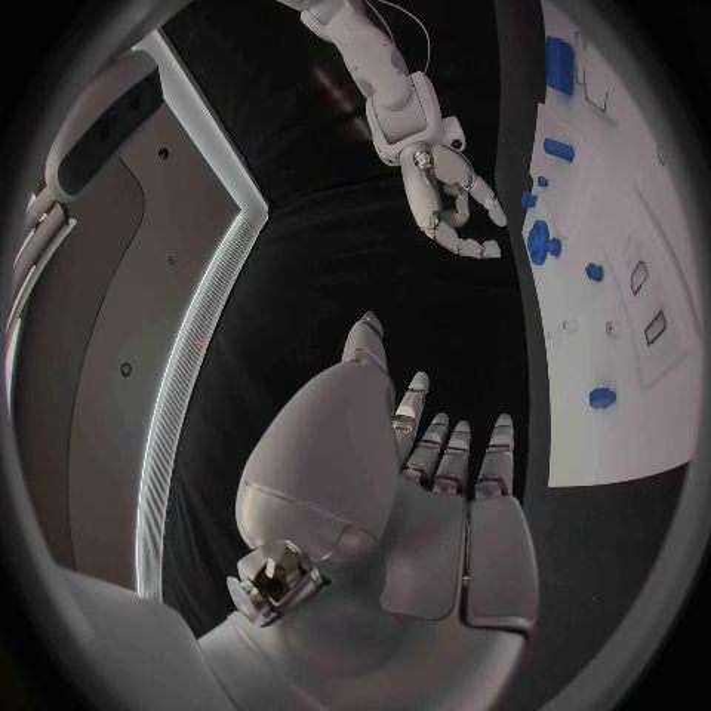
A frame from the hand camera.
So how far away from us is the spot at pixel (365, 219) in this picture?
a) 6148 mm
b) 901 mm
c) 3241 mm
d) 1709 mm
b)
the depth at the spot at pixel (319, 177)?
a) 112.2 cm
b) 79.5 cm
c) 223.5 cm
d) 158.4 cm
a)
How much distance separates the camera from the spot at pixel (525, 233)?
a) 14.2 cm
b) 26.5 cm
b)
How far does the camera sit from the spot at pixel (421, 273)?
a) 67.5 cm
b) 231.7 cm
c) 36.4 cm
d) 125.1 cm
a)
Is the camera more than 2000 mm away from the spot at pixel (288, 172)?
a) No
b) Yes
a)
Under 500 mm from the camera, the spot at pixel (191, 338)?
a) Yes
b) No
b)
